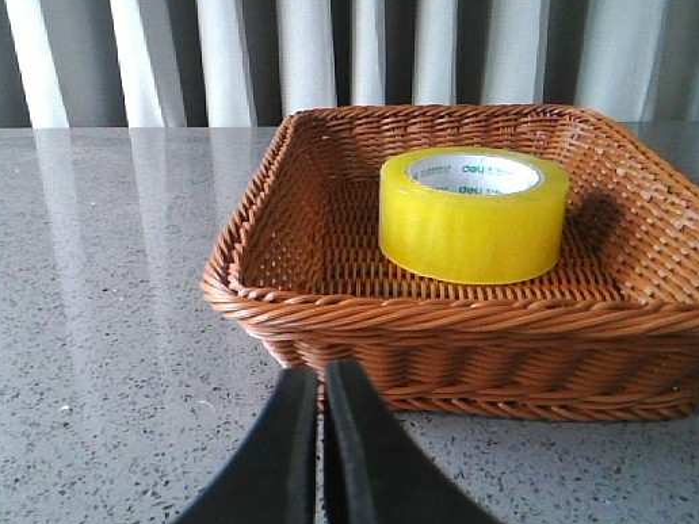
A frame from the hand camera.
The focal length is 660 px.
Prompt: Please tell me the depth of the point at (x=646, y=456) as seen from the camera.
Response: 27.1 centimetres

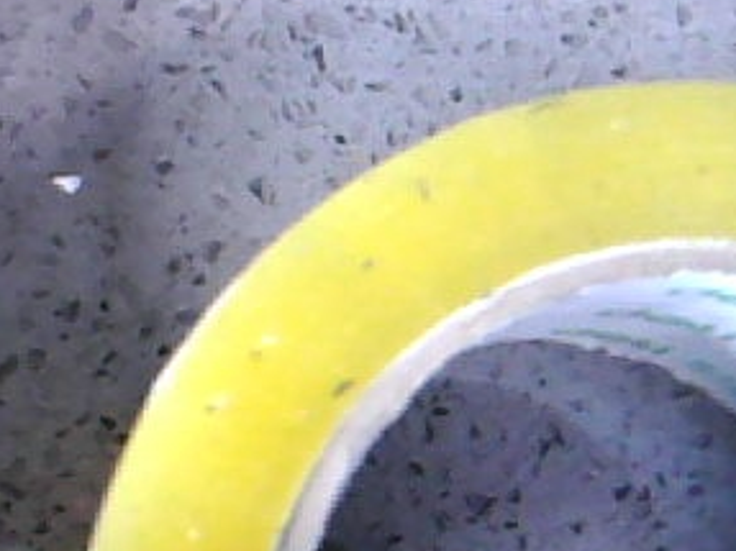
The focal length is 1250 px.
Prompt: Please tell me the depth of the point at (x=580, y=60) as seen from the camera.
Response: 17.5 centimetres

